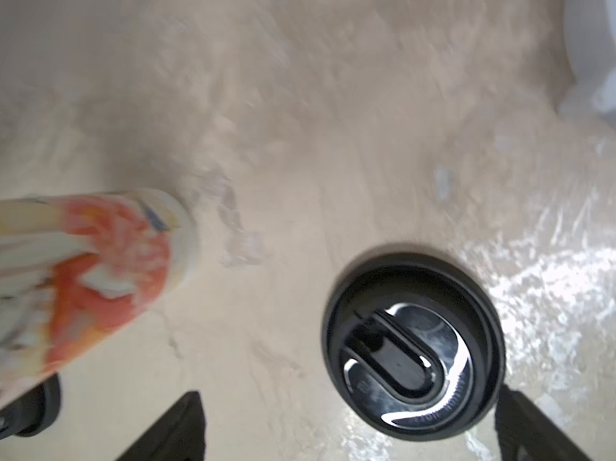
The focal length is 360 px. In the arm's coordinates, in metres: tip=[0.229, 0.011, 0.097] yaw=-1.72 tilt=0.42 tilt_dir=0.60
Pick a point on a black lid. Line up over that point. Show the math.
Black lid: pixel (413, 341)
Going straight down, the gripper lands at: (401, 309)
Offset right in the image ≈ 0.006 m
Offset up in the image ≈ -0.013 m
Image right, in the arm's axes = (cos(yaw), sin(yaw)) = (cos(-1.72), sin(-1.72)) = (-0.149, -0.989)
Image up, in the arm's axes = (-sin(yaw), cos(yaw)) = (0.989, -0.149)
Move = offset right · image right + offset up · image up = 0.006 · (-0.149, -0.989) + (-0.013) · (0.989, -0.149) = (-0.014, -0.004) m
New position = tip + move = (0.229, 0.011) + (-0.014, -0.004) = (0.215, 0.007) m
Distance to move = √((-0.014)² + (-0.004)²) = 0.015 m
Lined up before moving (within 0.02 m)? 0.015 < 0.02, so yes
